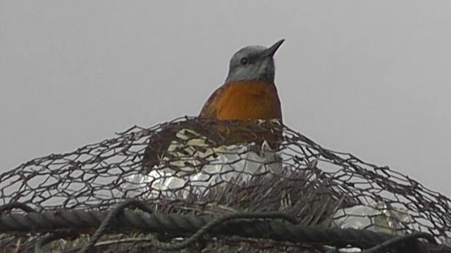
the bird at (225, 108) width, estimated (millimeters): 60
